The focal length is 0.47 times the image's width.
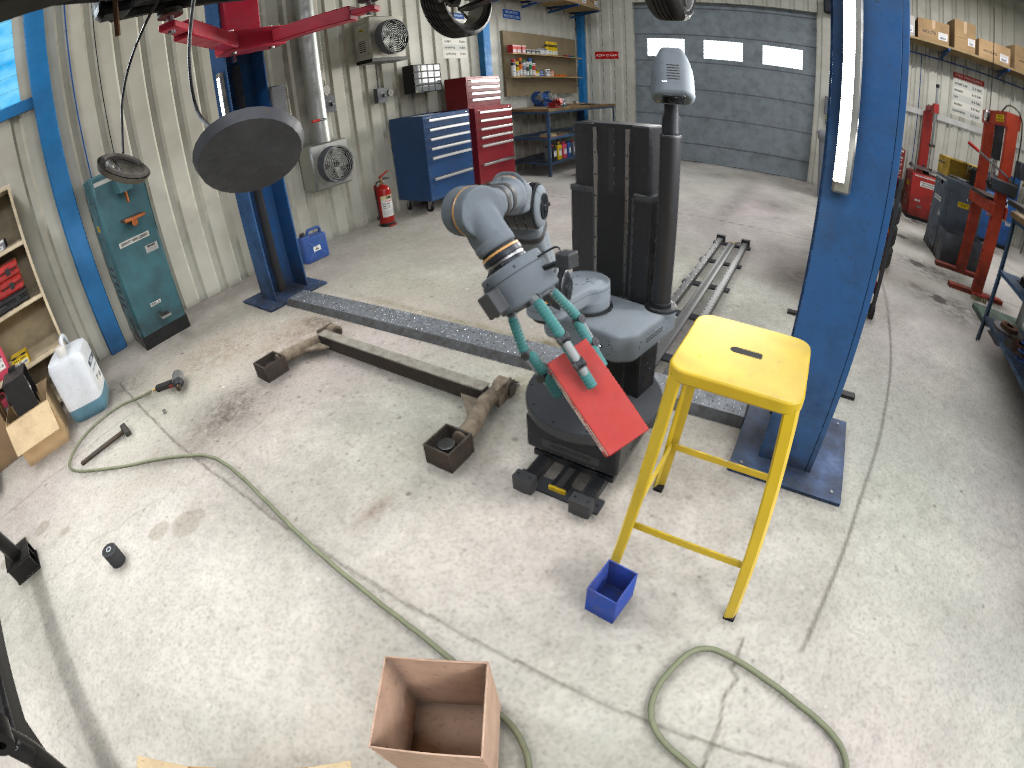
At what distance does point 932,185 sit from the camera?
4.168 metres

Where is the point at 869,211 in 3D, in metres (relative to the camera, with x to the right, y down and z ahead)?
(0.914, -0.441, 0.952)

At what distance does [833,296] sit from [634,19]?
7.288m

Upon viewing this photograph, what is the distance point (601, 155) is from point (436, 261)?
7.538 feet

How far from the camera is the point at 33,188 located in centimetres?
181.4

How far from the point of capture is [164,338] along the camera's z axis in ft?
8.752

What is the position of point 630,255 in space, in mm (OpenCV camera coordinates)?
(316, -343, 1240)

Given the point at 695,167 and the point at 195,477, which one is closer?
the point at 195,477

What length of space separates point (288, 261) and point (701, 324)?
297.4 cm

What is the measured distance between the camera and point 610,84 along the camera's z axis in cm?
664.5

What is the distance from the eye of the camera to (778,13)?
469.5 cm

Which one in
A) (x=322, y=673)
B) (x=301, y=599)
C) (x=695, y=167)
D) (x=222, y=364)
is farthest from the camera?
(x=695, y=167)

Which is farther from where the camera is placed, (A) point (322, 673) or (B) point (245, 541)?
(B) point (245, 541)

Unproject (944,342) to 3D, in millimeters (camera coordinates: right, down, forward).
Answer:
(2597, -249, 2094)

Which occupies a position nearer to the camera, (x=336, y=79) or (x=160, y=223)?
(x=160, y=223)

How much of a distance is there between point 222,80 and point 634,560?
10.287 ft

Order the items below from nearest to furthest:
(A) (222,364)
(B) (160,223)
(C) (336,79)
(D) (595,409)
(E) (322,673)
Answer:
1. (D) (595,409)
2. (E) (322,673)
3. (A) (222,364)
4. (B) (160,223)
5. (C) (336,79)

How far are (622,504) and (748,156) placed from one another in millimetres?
6889

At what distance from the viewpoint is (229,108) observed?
2.196 meters

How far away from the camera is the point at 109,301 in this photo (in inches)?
99.69

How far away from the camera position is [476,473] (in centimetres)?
159.3

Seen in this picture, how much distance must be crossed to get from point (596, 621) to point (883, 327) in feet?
8.056

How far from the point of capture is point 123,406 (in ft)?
6.750
